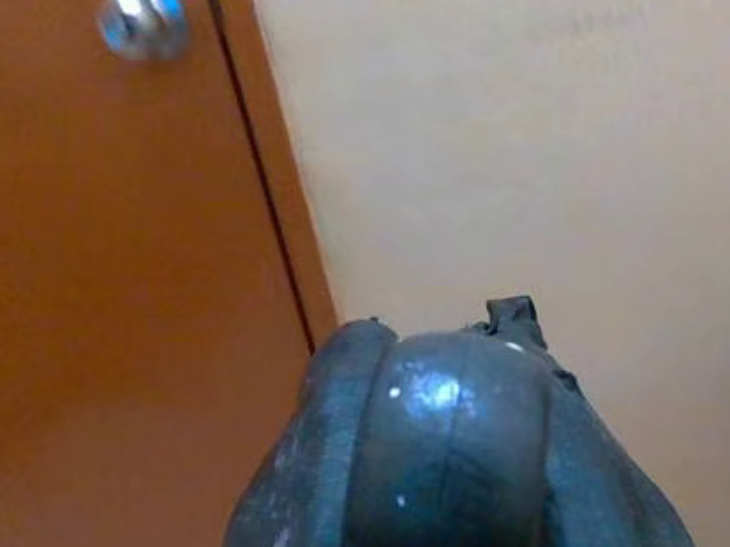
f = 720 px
[request] Between the surface at (320, 475) and the surface at (226, 179), which is at greater depth?
[reply] The surface at (226, 179).
[request] Tell me how far into the scene the surface at (446, 73) sits, measured from the camera.
[reply] 61.2 centimetres.
[request] Estimate the real-world distance between the surface at (482, 25) and the surface at (320, 475).
[reply] 57.9 centimetres.
[request] If I drew a straight line from the surface at (446, 73) to the surface at (563, 80), how long would it be?
[reply] 9.7 centimetres.
[request] I wonder if the surface at (482, 25) is further away from the camera than the surface at (251, 502).
[reply] Yes.
[request] How far from the camera would you say the surface at (716, 122) is?
[reply] 59.8 centimetres.
[request] I want to know how far the surface at (563, 80) is from the camera.
[reply] 60.0 centimetres.
